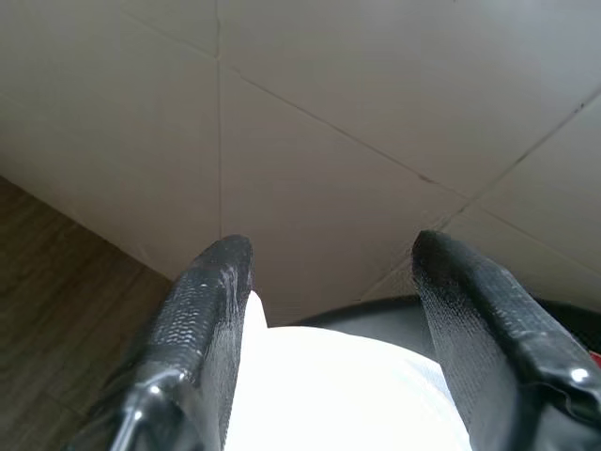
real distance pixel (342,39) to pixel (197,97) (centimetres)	15.3
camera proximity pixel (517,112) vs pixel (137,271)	pixel (517,112)
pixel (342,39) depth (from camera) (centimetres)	20.3
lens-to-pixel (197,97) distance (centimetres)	31.2
